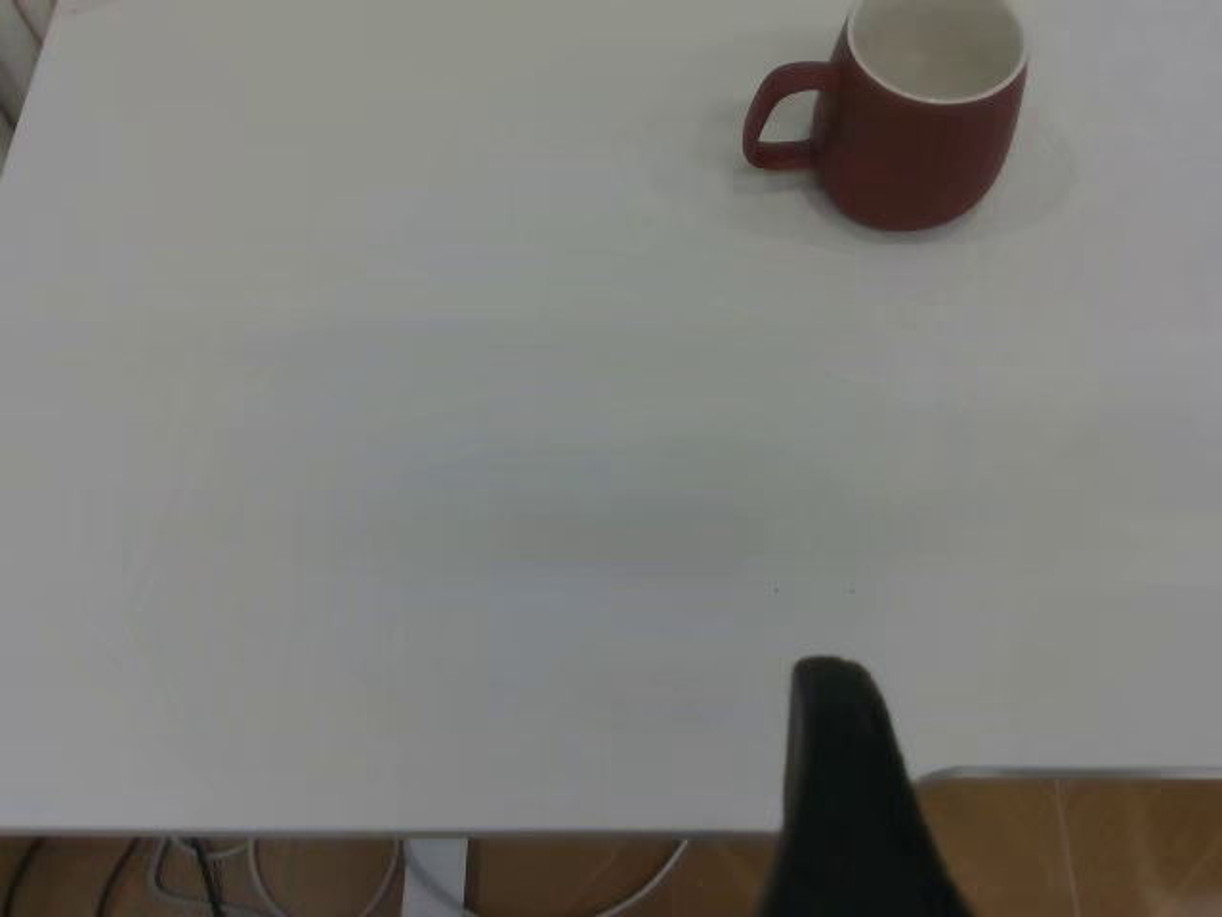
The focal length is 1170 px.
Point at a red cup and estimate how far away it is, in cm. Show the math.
Pixel: (919, 86)
Endpoints: (747, 114), (1016, 114)
Size in pixels = 1016 - 747 = 269 px
Real size ~ 12.2 cm
Depth = focal length * real size / size in pixels = 1170 * 12.2 / 269 = 53.1 cm
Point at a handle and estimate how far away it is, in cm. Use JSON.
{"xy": [795, 77], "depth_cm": 54.0}
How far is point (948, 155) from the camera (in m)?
0.529
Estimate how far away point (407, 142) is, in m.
0.618
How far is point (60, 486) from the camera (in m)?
0.538
